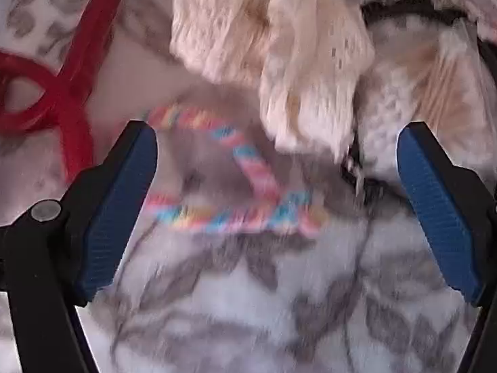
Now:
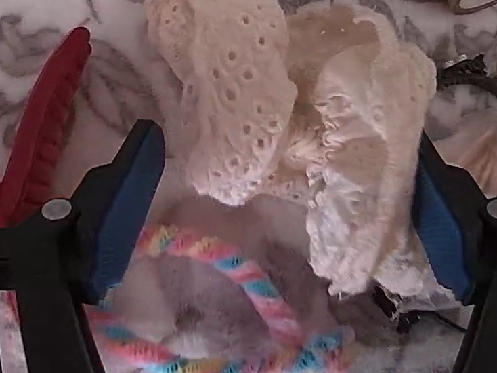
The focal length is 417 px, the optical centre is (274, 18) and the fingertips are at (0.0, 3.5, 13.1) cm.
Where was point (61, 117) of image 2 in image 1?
[102, 39]
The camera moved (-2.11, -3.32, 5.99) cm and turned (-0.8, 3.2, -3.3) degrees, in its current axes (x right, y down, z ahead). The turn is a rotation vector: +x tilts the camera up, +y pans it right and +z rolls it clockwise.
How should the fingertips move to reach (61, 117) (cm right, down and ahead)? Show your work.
Same point in image 1: (102, 39)
Lens distortion: too large to triangulate
Estimated depth ≈ 12.1 cm
Right of the camera ≈ -6.9 cm
Down from the camera ≈ 3.2 cm
Offset = (right, down, depth) - fingertips = (-6.9, 3.2, 12.1) - (0.0, 3.5, 13.1) = (-6.9, -0.3, -1.0) cm
Between the fingers? no
